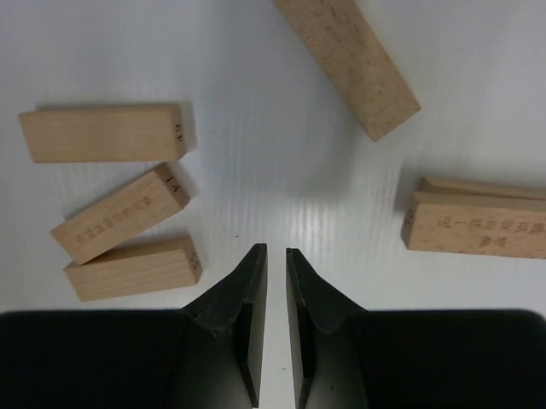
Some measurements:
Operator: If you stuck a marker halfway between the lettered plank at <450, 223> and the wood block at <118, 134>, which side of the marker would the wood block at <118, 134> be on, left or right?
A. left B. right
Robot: A
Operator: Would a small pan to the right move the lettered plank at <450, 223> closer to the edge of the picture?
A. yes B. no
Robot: B
